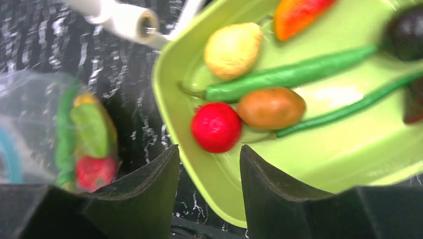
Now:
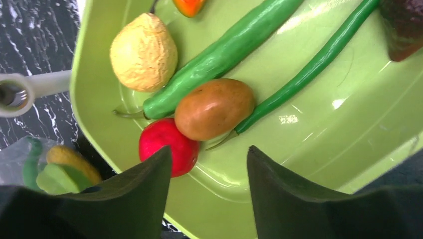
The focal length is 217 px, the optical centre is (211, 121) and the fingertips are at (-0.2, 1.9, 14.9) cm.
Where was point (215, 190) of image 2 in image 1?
[232, 179]
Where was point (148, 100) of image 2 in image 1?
[214, 85]
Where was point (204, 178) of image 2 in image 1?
[225, 166]
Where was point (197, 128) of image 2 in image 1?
[262, 114]
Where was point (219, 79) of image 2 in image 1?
[287, 88]
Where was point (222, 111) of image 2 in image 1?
[287, 109]
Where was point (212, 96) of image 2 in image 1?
[283, 96]
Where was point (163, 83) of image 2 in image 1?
[237, 76]
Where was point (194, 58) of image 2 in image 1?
[267, 69]
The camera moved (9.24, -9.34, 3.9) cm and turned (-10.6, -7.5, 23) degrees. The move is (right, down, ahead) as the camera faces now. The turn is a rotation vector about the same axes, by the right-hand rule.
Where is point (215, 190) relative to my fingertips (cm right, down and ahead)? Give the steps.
In image 1: (232, 179)
Lens distortion: small
With the camera's turn undone = (232, 179) rotated by (10.6, 7.5, -23) degrees = (273, 121)
Disparity in y = 121 - 190 = -69 px
Pixels from centre = 121 - 121 = 0 px
Depth = (focal length * move down - pixels from centre * move ahead) / disparity = (217 * (-9.34) - 0 * 3.9) / (-69) = (-2026.78 - 0) / (-69) = -2026.78 / (-69) = 29.4 cm
Right of the camera = (x - centre x) * depth / focal length = (215 - 211) * 29.4 / 217 = 0.5 cm
Down from the camera = (y - centre y) * depth / focal length = (190 - 121) * 29.4 / 217 = 9.3 cm
Offset = (right, down, depth) - fingertips = (0.5, 9.3, 29.4) - (-0.2, 1.9, 14.9) = (0.7, 7.4, 14.5) cm
Between the fingers? no
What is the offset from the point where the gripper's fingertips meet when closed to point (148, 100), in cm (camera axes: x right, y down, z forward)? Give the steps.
In image 1: (214, 85)
Lens distortion: small
With the camera's turn undone = (214, 85) rotated by (10.6, 7.5, -23) degrees = (219, 39)
Disparity in x = 219 - 148 = 71 px
Pixels from centre = 219 - 211 = 8 px
Depth = (focal length * move right - pixels from centre * move ahead) / disparity = (217 * 9.24 - 8 * 3.9) / 71 = (2005.08 - 31.2) / 71 = 1973.88 / 71 = 27.8 cm
Right of the camera = (x - centre x) * depth / focal length = (148 - 211) * 27.8 / 217 = -8.1 cm
Down from the camera = (y - centre y) * depth / focal length = (100 - 121) * 27.8 / 217 = -2.7 cm
Offset = (right, down, depth) - fingertips = (-8.1, -2.7, 27.8) - (-0.2, 1.9, 14.9) = (-7.9, -4.6, 12.9) cm
Between the fingers? no
